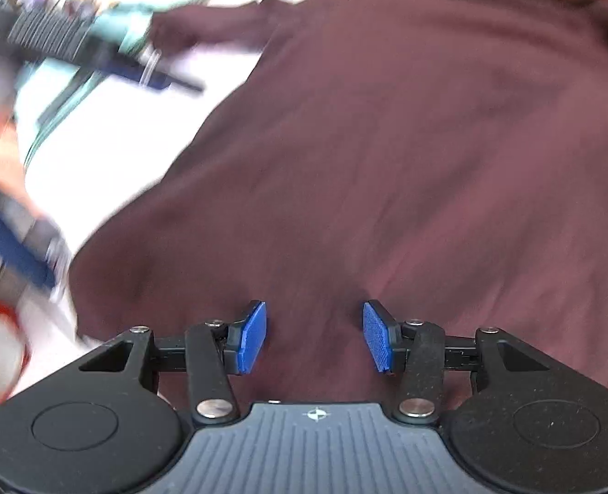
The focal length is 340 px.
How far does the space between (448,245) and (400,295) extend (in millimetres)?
30

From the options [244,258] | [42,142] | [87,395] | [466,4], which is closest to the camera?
[87,395]

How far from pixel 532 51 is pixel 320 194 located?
21.1 cm

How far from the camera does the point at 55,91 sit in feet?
1.417

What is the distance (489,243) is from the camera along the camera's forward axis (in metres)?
0.140

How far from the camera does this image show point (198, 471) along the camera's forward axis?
0.146 feet

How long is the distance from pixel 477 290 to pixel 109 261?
0.183m

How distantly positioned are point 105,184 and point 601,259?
0.352 metres

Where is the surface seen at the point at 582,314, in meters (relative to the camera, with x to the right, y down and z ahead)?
(0.132, 0.034, 0.121)

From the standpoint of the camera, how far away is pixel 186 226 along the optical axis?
170 mm

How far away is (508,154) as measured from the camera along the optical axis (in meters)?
0.162

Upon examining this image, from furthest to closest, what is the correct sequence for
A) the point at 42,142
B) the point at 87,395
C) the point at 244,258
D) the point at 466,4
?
the point at 42,142
the point at 466,4
the point at 244,258
the point at 87,395

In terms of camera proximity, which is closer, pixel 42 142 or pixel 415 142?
pixel 415 142

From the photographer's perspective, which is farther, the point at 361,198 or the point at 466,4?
the point at 466,4

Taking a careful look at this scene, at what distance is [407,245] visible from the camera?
14.1 cm

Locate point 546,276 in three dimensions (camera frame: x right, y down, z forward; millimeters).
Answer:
(115, 15, 134)

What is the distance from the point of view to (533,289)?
0.131 meters

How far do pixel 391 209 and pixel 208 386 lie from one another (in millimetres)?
112

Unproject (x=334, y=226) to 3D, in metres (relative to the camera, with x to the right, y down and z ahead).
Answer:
(0.013, -0.009, 0.152)

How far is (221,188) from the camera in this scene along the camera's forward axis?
173mm

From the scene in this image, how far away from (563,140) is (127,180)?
31.1 cm

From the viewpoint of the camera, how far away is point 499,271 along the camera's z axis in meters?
0.133

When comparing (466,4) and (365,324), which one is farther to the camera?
(466,4)
